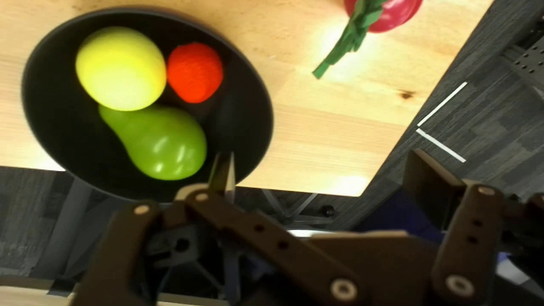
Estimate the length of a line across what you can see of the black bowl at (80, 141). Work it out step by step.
Actual span ≈ 16.3 cm
Edges: (23, 104), (270, 104)
Apparent span = 270 - 23 = 247 px
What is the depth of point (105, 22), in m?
0.205
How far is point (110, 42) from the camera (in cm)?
19.9
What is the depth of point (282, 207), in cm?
163.3
